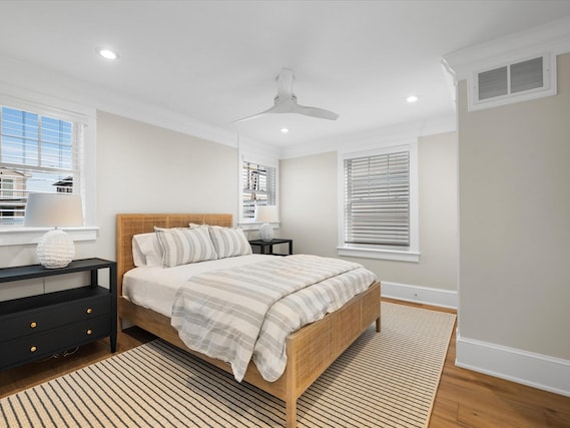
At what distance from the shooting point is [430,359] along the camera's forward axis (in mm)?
2596

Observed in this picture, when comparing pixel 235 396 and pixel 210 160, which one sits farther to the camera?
pixel 210 160

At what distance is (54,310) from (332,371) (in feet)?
7.51

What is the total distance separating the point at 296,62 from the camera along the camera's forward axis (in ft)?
8.31

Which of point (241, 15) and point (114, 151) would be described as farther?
point (114, 151)

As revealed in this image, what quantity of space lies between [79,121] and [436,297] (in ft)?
15.8

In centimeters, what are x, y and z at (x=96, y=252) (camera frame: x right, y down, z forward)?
(-199, 40, 294)

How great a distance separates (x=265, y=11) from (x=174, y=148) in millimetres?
2336

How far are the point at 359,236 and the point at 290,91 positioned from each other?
9.33 ft

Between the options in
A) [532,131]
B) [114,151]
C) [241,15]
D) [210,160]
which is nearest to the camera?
[241,15]

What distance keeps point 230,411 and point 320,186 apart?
3907 millimetres

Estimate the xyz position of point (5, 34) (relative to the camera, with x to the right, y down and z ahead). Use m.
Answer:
(-2.08, -1.34, 2.05)

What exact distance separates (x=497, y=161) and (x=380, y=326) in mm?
1946

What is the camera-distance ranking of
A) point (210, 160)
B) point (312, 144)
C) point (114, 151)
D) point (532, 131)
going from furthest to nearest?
point (312, 144) → point (210, 160) → point (114, 151) → point (532, 131)

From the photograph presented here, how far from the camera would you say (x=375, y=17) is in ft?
6.54

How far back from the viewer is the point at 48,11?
6.00ft

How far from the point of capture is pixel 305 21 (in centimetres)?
201

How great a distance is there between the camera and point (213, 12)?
1.90 metres

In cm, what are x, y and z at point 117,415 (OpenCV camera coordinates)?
(-105, 127, 177)

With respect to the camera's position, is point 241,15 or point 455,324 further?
point 455,324

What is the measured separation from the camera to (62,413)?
1766 millimetres

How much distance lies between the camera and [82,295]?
255 cm

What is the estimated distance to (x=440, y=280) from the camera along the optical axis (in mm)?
4066
